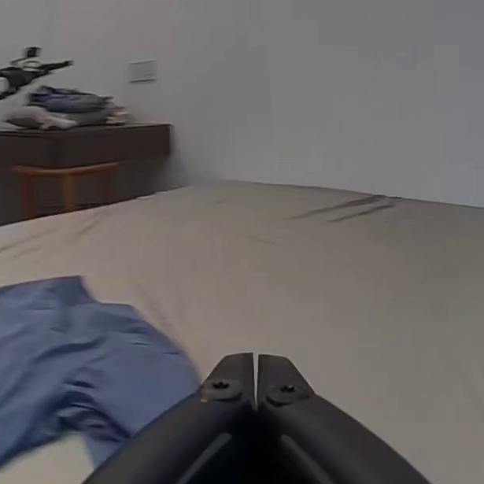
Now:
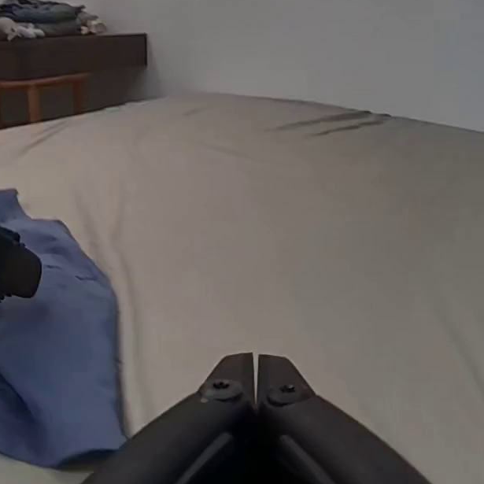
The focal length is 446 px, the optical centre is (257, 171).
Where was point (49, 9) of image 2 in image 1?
[77, 98]
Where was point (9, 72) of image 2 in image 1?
[42, 159]
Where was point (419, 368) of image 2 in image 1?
[435, 406]
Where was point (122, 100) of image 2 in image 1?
[151, 189]
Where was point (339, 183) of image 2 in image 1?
[360, 265]
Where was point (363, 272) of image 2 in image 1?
[386, 339]
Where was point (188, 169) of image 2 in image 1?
[228, 257]
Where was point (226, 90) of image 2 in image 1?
[247, 176]
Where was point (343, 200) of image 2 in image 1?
[365, 279]
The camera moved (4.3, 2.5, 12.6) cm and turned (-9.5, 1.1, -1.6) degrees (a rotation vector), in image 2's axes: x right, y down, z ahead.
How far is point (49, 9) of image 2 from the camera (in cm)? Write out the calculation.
Same point in image 1: (77, 98)
Lens distortion: too large to triangulate
Depth by eye ~ 165.4 cm
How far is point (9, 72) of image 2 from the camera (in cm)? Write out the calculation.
Same point in image 1: (42, 159)
Lens distortion: too large to triangulate
Depth by eye ~ 138.1 cm
